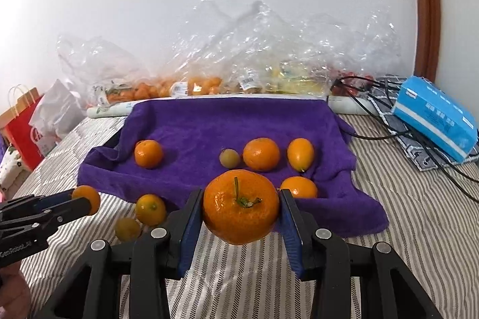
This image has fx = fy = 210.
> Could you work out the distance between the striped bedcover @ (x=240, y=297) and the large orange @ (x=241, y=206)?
Best guess: 9.9 centimetres.
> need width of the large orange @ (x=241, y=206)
My estimate is 3.9 centimetres.
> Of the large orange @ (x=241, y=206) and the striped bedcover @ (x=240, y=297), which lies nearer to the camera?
The large orange sits closer.
